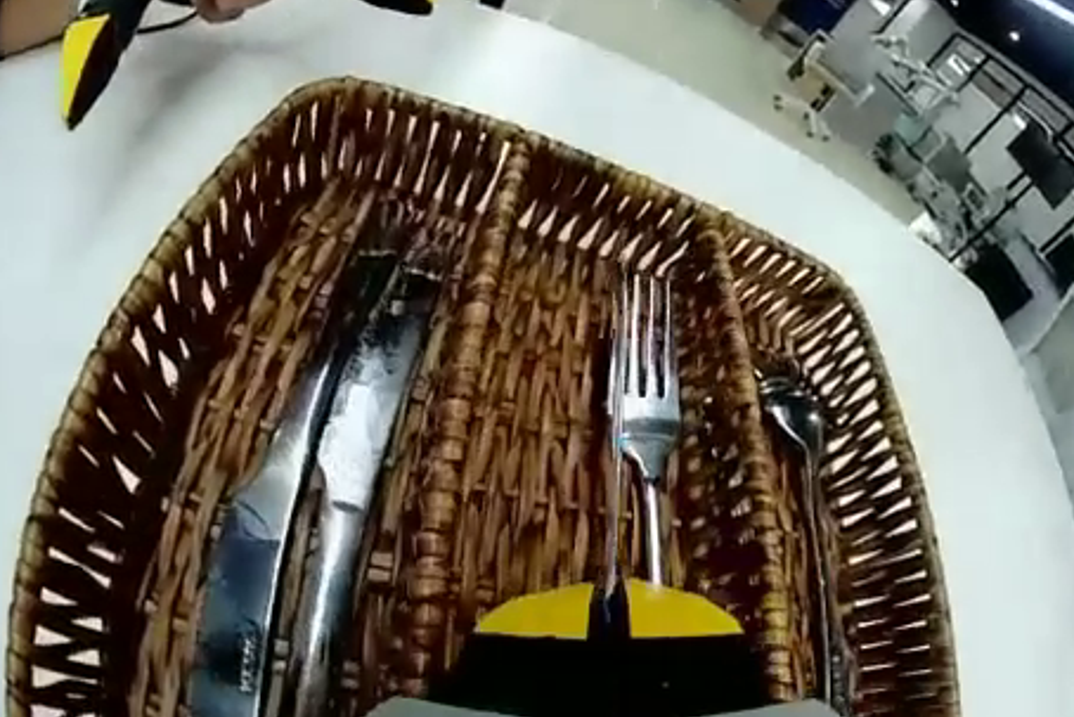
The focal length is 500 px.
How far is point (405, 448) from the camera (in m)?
0.134
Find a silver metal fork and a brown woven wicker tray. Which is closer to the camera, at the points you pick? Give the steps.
Silver metal fork: at (651, 375), depth ≈ 17.7 cm
Brown woven wicker tray: at (488, 517), depth ≈ 13.3 cm
Depths: 13.3 < 17.7
Closer to the camera: brown woven wicker tray
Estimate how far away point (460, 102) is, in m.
0.255
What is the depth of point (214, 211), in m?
0.100
